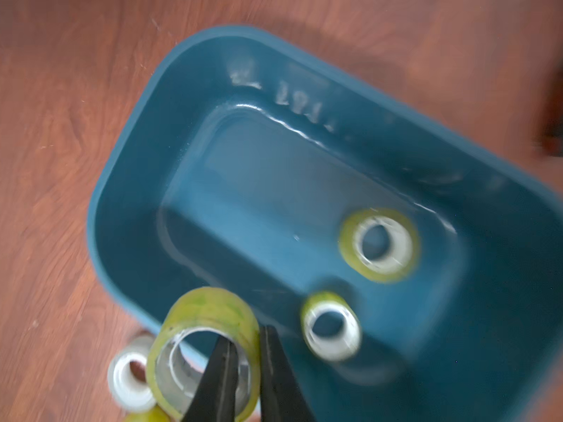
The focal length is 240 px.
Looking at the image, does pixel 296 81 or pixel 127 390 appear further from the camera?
pixel 127 390

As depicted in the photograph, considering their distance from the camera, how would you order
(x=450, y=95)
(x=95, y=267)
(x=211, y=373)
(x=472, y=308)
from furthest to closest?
1. (x=450, y=95)
2. (x=472, y=308)
3. (x=95, y=267)
4. (x=211, y=373)

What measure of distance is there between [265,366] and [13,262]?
0.268 m

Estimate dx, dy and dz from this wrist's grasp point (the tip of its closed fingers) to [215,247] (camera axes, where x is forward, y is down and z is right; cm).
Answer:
(9.4, -2.2, -4.3)

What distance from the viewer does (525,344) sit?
0.136 m

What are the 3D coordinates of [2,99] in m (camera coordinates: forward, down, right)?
(0.187, -0.097, -0.260)

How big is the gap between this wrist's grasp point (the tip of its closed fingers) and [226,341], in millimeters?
18

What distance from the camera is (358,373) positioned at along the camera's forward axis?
0.624ft

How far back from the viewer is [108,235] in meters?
0.147

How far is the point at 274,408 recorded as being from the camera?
2.54 inches

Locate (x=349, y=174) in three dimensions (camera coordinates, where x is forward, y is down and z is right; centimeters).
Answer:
(19.2, -2.7, 5.1)

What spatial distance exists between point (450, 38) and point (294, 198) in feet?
0.543

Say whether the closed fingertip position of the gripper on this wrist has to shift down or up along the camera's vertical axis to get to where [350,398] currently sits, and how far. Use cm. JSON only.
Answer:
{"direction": "down", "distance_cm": 7.7}

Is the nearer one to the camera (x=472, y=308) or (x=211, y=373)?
(x=211, y=373)

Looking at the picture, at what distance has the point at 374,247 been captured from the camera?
190 mm

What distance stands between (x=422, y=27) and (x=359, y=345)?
234 millimetres

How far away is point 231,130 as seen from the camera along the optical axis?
0.623 feet

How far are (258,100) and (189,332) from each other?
0.162m

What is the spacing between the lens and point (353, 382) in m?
0.188

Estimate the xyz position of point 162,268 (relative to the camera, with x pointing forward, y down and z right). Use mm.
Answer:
(173, 41, -93)

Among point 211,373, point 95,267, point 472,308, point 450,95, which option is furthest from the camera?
point 450,95

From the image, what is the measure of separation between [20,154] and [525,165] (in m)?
0.419

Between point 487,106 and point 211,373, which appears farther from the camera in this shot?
point 487,106

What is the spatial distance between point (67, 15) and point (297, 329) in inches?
12.73

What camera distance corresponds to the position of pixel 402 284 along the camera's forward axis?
0.191 metres

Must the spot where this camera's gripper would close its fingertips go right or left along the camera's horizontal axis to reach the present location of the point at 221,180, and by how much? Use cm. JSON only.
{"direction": "left", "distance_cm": 3.9}

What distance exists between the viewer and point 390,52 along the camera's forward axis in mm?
197
